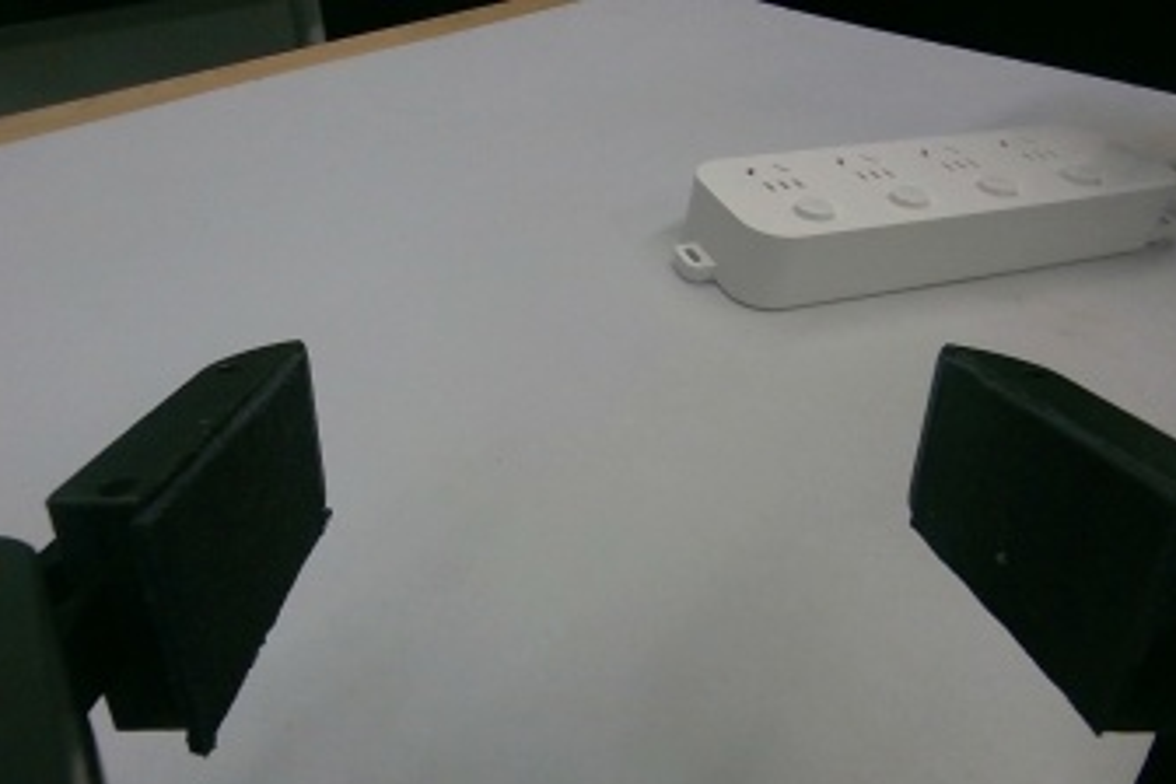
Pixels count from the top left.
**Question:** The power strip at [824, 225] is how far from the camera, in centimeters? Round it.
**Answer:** That's 28cm.

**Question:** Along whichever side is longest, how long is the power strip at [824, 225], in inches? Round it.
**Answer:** around 8in

